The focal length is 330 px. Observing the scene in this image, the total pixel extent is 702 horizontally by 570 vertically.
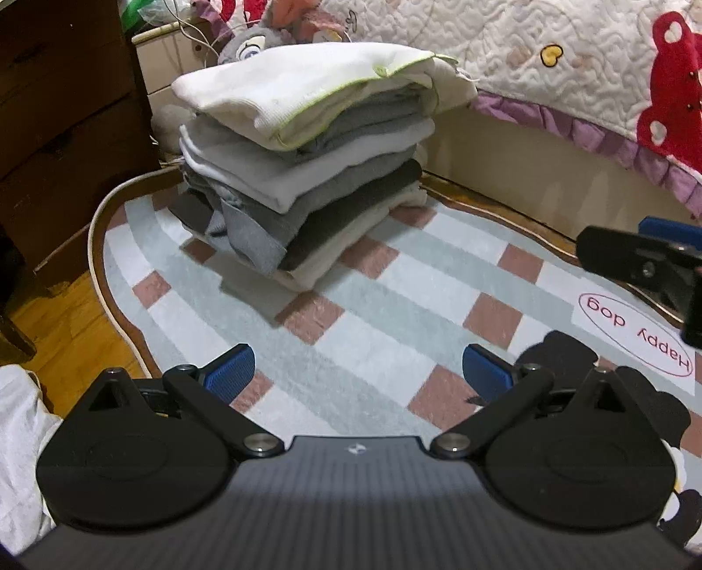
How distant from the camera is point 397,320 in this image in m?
0.41

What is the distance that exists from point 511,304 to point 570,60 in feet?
1.25

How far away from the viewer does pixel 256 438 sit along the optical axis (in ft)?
0.21

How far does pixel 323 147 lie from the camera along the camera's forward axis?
353 millimetres

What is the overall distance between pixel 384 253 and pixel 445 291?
11.2 cm

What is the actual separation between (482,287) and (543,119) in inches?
11.05

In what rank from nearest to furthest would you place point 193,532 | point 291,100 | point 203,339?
point 193,532 → point 291,100 → point 203,339

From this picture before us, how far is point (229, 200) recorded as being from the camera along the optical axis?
0.36 meters

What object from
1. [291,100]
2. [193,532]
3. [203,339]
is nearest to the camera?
[193,532]

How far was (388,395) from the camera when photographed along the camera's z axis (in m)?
0.35

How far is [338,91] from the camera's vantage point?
0.28 metres

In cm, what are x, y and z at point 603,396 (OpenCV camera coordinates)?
(7.5, 3.4, 7.4)

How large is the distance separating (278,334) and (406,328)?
6.37 inches

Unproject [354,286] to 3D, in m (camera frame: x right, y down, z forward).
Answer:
(-0.002, 0.002, 0.453)

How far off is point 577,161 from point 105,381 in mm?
590

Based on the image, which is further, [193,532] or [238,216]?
[238,216]

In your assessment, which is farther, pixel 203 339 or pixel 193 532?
pixel 203 339

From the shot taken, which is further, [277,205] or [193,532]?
[277,205]

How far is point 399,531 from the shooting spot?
0.133 ft

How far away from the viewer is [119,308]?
1.401 ft

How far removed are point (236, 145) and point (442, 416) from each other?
38.7cm

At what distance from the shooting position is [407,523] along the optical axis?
1.66 inches

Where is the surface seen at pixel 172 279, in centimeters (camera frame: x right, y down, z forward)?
(-29.3, -0.9, 46.6)
